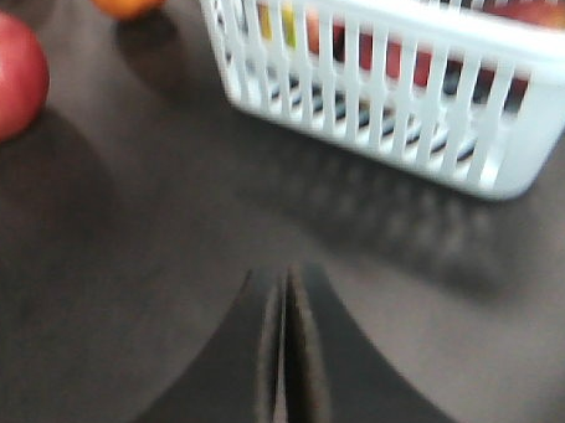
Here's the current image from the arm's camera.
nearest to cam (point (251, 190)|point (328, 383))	Point (328, 383).
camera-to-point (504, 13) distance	15 inches.
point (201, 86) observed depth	18 inches.
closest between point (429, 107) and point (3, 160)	Point (429, 107).
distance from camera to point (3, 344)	14 inches.
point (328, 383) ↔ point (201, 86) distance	16 inches.
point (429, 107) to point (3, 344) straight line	11 inches.
